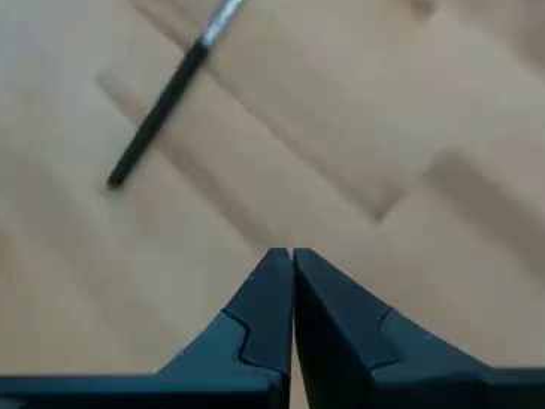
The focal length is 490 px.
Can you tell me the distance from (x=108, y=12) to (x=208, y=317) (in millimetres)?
165

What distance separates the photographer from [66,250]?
9.41 inches

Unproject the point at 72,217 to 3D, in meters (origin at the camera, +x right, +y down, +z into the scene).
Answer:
(-0.101, 0.006, 0.240)

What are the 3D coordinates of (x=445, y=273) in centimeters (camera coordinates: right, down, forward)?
(6.8, 2.7, 19.5)

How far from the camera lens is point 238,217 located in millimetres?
219

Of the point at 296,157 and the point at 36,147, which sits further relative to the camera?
the point at 36,147

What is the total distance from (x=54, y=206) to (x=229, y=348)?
0.209 metres

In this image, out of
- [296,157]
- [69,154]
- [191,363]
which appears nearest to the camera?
[191,363]

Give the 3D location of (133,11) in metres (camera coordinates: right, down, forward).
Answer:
(-0.072, -0.100, 0.244)

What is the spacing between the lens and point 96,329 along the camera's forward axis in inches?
9.07

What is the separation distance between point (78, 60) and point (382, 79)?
0.514 feet

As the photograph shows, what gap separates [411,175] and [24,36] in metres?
0.219

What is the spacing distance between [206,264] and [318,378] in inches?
5.58

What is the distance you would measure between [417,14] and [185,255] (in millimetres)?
148

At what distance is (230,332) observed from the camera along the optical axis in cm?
6.8

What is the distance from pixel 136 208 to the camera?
232 mm

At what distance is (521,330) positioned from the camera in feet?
0.612

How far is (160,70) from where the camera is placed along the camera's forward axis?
0.237 meters

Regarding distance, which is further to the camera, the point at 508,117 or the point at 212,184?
the point at 212,184

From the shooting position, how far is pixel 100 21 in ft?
0.816

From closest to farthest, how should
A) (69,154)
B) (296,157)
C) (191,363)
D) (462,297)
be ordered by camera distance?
(191,363), (462,297), (296,157), (69,154)

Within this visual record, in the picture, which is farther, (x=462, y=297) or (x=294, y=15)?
(x=294, y=15)

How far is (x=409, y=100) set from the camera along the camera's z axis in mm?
206
